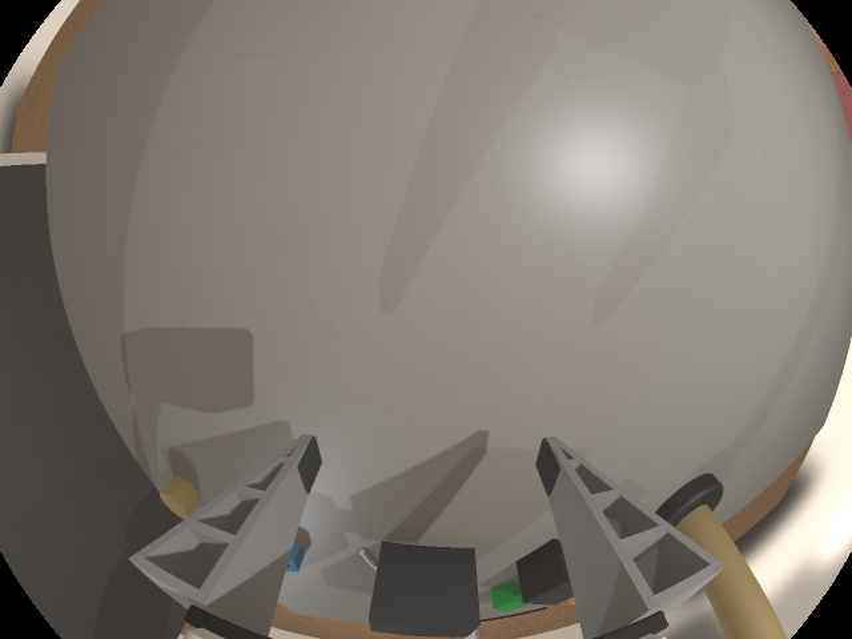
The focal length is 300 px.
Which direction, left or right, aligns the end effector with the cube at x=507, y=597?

right

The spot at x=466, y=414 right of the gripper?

yep

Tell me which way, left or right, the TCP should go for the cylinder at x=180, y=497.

left

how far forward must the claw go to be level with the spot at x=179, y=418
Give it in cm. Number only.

3.9

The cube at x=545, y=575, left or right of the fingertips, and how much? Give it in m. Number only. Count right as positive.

0.091

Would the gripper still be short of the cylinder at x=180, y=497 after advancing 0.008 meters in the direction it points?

yep

